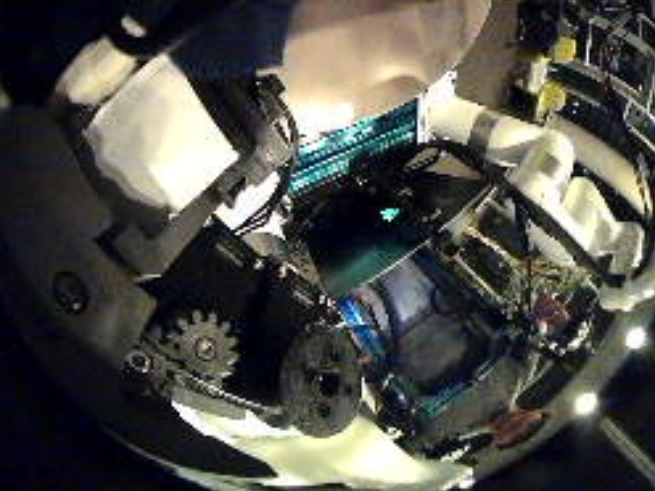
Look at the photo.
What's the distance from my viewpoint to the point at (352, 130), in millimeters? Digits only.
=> 312
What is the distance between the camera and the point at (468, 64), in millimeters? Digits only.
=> 953
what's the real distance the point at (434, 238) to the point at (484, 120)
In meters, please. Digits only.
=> 0.239
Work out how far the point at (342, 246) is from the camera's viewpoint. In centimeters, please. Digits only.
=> 39.2
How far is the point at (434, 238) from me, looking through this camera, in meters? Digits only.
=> 0.284
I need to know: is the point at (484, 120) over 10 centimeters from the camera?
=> Yes
